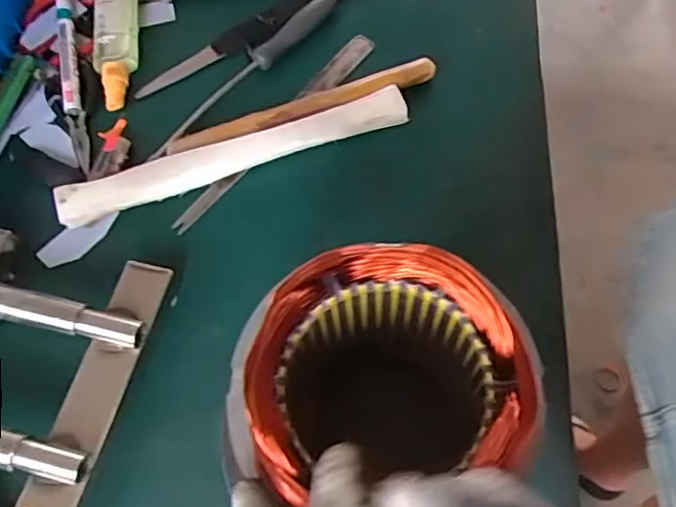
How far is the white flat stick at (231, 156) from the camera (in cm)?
50.8
